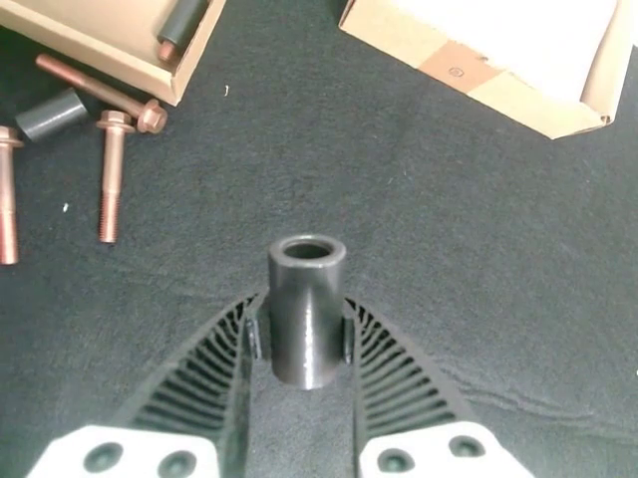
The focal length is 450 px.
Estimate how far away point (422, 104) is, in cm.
31.7
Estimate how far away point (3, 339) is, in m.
0.249
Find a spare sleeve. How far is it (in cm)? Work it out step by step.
Pixel: (52, 114)
Edges: (22, 132), (81, 101)
Size in pixels = √((81 − 22)² + (132 − 101)²) = 67 px
True size ≈ 3.4 cm
Depth = focal length × true size / size in pixels = 450 × 3.4 / 67 = 22.8 cm
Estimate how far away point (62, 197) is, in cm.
25.8
